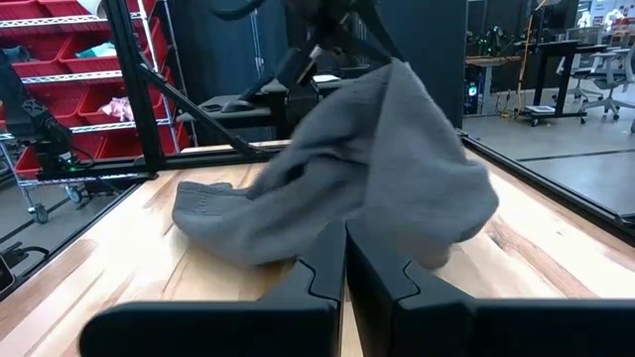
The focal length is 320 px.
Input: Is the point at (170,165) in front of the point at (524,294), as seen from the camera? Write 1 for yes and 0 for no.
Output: 0
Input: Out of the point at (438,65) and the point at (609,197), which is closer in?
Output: The point at (438,65)
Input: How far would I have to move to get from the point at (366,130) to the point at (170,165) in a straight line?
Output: 59.7 centimetres
